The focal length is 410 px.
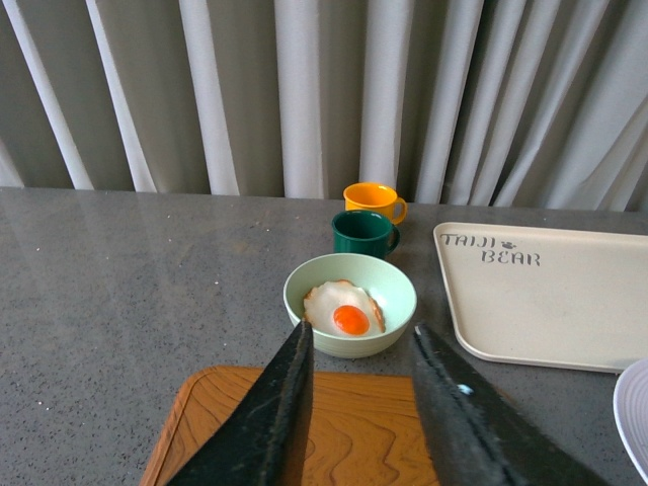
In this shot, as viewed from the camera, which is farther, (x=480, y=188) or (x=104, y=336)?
(x=480, y=188)

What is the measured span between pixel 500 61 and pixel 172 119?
50.0 cm

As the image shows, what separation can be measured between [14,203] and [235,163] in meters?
0.380

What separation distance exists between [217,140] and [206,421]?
1.477 ft

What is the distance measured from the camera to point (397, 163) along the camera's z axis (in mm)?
640

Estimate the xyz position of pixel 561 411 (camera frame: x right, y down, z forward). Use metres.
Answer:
(0.206, 0.141, 0.347)

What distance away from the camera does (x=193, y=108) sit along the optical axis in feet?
2.133

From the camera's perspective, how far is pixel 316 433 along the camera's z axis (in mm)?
311

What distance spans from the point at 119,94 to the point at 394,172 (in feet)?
1.404

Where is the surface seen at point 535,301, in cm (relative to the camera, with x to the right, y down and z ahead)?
(24.6, 6.1, 46.6)

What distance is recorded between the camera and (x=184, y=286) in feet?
1.592

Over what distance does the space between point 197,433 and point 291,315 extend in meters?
0.120

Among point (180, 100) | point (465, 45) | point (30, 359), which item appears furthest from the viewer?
point (180, 100)

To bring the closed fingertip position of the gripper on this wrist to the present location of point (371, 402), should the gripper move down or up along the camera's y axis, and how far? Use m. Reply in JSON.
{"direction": "down", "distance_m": 0.107}

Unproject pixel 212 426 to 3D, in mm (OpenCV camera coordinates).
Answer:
(-86, 137, 311)

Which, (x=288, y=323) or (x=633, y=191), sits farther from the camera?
(x=633, y=191)

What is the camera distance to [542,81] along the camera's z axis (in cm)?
56.8

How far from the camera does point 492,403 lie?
0.070 meters

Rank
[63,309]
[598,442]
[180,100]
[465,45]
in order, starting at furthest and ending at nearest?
[180,100]
[465,45]
[63,309]
[598,442]

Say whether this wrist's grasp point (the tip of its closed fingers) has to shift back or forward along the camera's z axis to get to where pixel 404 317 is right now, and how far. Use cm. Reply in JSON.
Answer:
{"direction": "forward", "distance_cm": 28.2}

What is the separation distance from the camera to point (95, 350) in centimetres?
39.6

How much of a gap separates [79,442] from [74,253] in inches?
12.18

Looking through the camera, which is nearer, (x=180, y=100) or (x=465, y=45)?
(x=465, y=45)

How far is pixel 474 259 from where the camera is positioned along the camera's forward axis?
0.538m

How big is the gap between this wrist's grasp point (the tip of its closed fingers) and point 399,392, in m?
0.270

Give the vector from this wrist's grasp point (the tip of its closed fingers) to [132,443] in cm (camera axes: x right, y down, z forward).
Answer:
(-15.8, 13.1, 21.1)

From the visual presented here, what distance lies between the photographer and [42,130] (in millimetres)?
690
